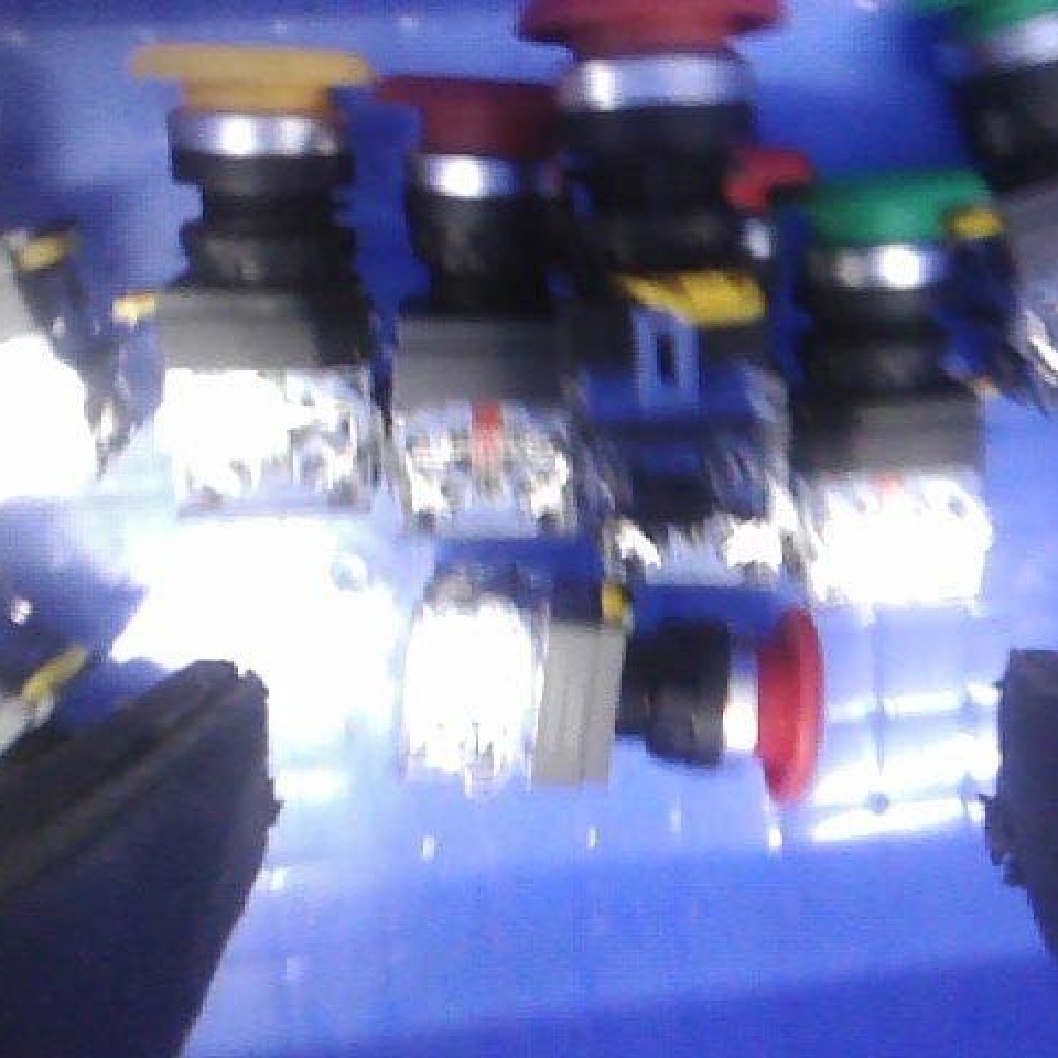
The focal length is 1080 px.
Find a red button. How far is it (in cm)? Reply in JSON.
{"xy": [790, 702], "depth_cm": 19.9}
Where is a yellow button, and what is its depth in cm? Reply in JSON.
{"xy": [250, 100], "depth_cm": 16.0}
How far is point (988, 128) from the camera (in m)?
0.187
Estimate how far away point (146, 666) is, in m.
0.209
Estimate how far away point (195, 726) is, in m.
0.099
